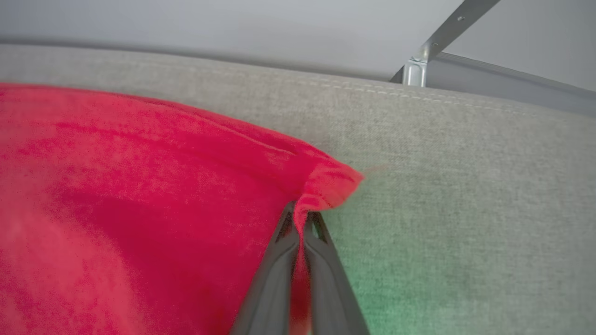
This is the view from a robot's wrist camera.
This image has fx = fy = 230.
camera to the surface at (553, 144) distance pls
A: 12.0 centimeters B: 26.3 centimeters C: 57.8 centimeters D: 127.0 centimeters
Answer:
A
